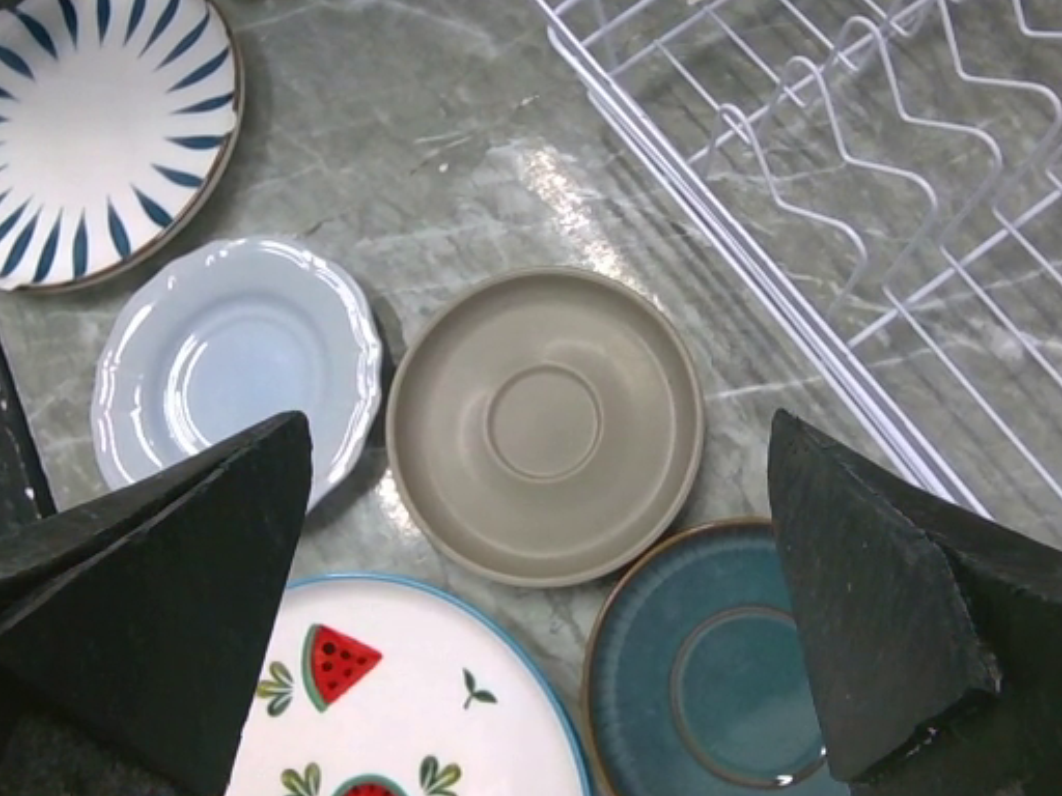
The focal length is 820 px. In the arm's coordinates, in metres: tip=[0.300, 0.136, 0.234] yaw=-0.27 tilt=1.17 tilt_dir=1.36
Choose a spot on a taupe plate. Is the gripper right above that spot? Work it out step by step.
Taupe plate: pixel (544, 415)
Spot straight below the gripper: (628, 517)
Gap right in the picture ≈ -0.038 m
Gap up in the picture ≈ 0.047 m
Picture right, in the arm's axes = (cos(yaw), sin(yaw)) = (cos(-0.27), sin(-0.27)) = (0.964, -0.267)
Picture up, in the arm's axes = (-sin(yaw), cos(yaw)) = (0.267, 0.964)
Move = gap right × picture right + gap up × picture up = -0.038 × (0.964, -0.267) + 0.047 × (0.267, 0.964) = (-0.024, 0.055) m
New position = tip + move = (0.300, 0.136) + (-0.024, 0.055) = (0.276, 0.191) m
Length of the move = √((-0.024)² + 0.055²) = 0.060 m
Lined up (within 0.02 m)? 0.060 ≥ 0.02, so no
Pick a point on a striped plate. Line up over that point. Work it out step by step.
Striped plate: pixel (79, 121)
Spot straight below the gripper: (628, 517)
Gap right in the picture ≈ -0.307 m
Gap up in the picture ≈ 0.221 m
Picture right, in the arm's axes = (cos(yaw), sin(yaw)) = (cos(-0.27), sin(-0.27)) = (0.964, -0.267)
Picture up, in the arm's axes = (-sin(yaw), cos(yaw)) = (0.267, 0.964)
Move = gap right × picture right + gap up × picture up = -0.307 × (0.964, -0.267) + 0.221 × (0.267, 0.964) = (-0.237, 0.295) m
New position = tip + move = (0.300, 0.136) + (-0.237, 0.295) = (0.063, 0.431) m
Length of the move = √((-0.237)² + 0.295²) = 0.378 m
Lined up to begin with (within 0.02 m)? 0.378 ≥ 0.02, so no
